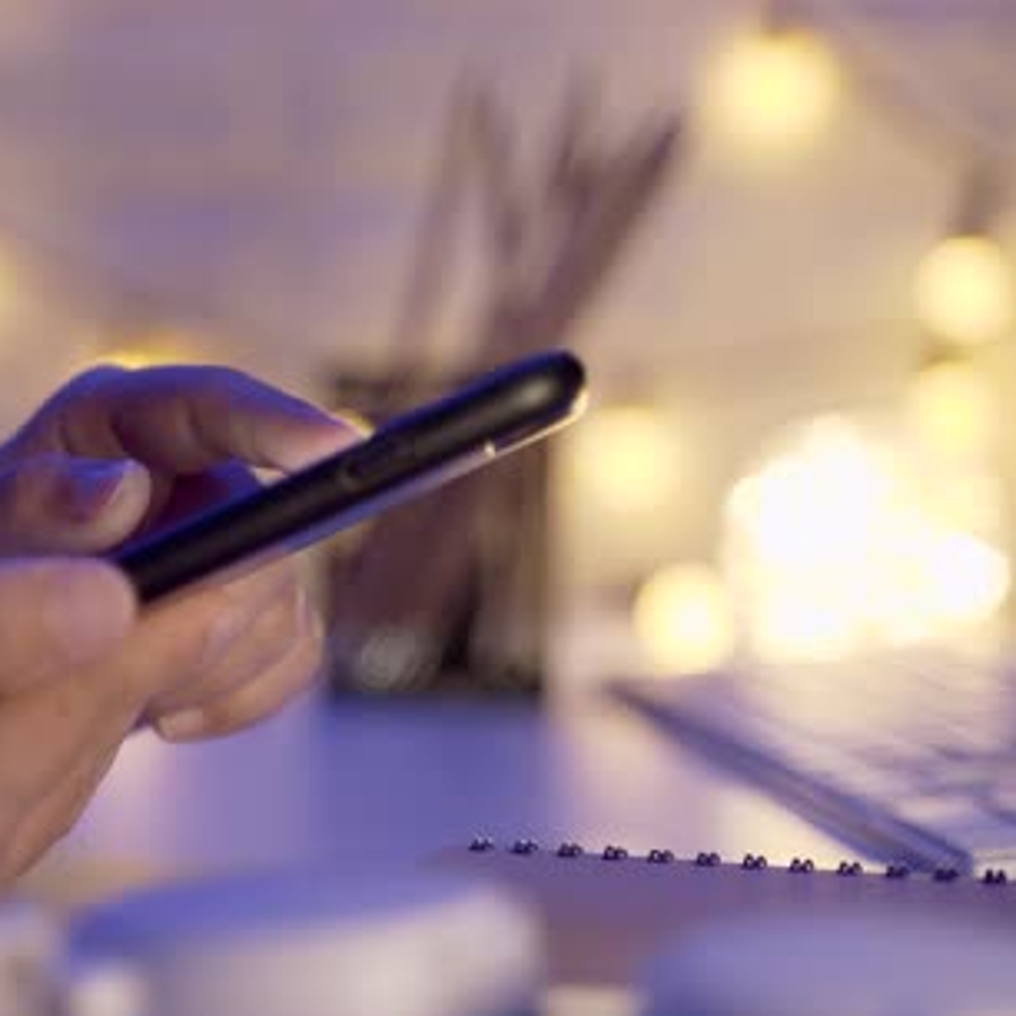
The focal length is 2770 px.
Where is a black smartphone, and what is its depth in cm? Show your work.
Position in the image: (363, 476)
Edge pixels: (134, 582), (586, 373)
Size in pixels = √((586 − 134)² + (582 − 373)²) = 498 px
True size ≈ 10.5 cm
Depth = focal length × true size ÷ size in pixels = 2770 × 10.5 ÷ 498 = 58.4 cm
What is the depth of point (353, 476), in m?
0.58
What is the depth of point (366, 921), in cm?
48.1
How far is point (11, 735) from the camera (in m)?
0.60
